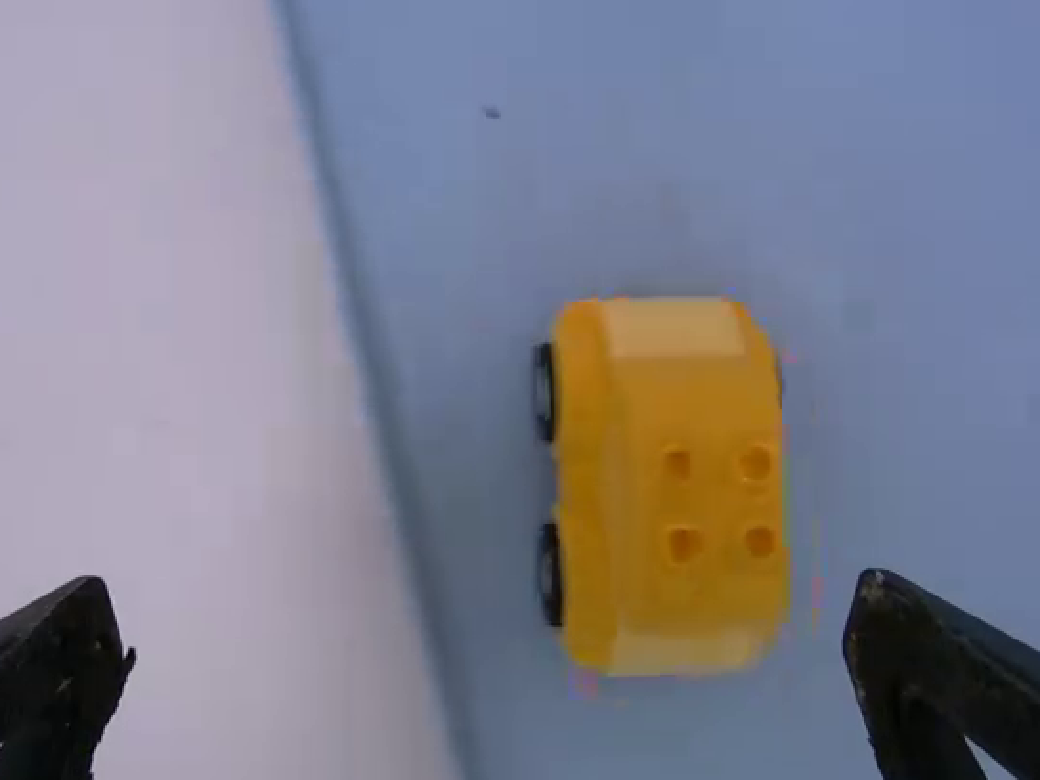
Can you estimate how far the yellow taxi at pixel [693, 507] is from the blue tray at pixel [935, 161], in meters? Roughly 0.153 m.
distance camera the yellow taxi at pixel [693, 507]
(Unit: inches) Roughly 6.3 in.
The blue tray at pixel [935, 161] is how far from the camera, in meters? Roughly 0.234 m.
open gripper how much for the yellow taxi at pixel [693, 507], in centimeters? Roughly 5.4 cm.
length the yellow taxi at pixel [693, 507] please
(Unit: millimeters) Roughly 89 mm.
